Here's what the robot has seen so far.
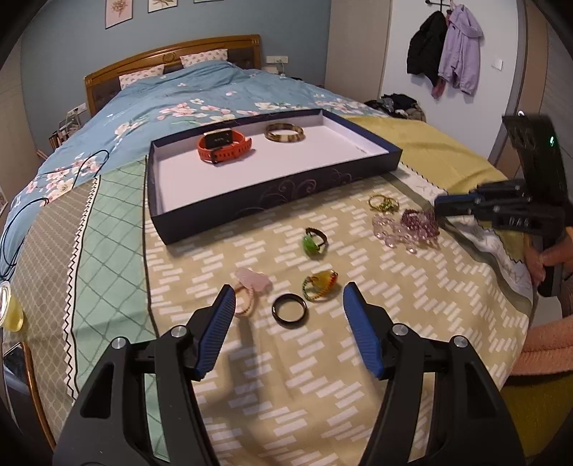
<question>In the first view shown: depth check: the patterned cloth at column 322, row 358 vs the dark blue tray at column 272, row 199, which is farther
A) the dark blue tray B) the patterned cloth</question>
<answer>A</answer>
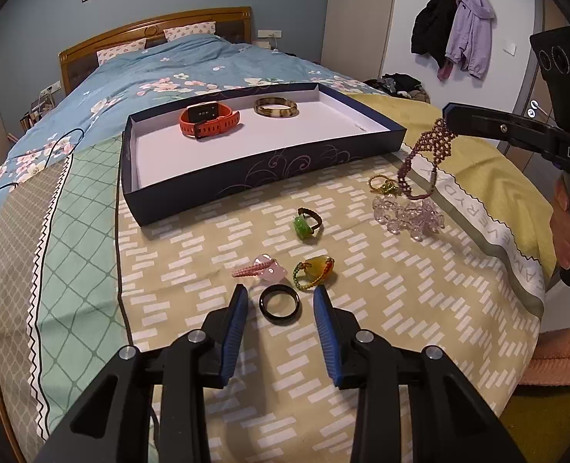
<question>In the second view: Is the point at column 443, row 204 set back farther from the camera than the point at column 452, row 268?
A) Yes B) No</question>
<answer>A</answer>
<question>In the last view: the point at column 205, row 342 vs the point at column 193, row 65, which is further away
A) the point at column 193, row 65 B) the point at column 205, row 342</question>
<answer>A</answer>
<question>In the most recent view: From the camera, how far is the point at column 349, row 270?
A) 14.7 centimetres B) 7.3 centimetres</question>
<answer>A</answer>
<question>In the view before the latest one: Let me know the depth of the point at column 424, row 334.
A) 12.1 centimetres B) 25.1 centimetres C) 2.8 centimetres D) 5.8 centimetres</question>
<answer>A</answer>
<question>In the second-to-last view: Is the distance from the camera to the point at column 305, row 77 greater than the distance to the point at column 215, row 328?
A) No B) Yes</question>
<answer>B</answer>
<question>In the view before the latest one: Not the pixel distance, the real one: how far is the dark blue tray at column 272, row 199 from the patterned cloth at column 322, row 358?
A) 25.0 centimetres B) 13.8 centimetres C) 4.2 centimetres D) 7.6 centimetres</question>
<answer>B</answer>
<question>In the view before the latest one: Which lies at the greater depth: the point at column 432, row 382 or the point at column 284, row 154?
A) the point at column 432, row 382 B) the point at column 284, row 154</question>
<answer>B</answer>
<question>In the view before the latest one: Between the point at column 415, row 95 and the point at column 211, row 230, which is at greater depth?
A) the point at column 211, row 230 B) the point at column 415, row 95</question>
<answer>B</answer>
